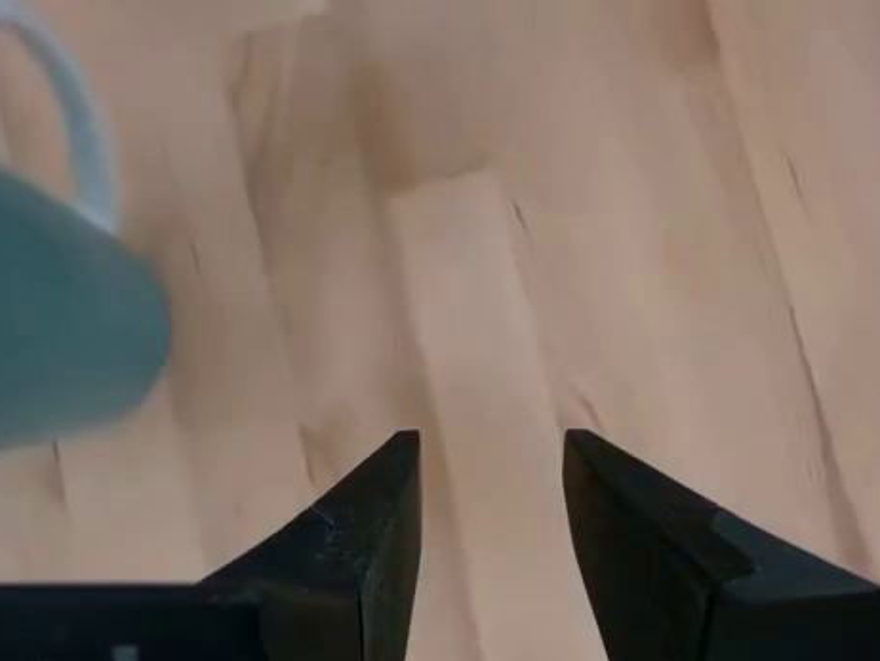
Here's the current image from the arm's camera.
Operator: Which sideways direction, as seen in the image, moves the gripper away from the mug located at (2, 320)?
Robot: right
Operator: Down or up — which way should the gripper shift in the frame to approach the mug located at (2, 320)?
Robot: up
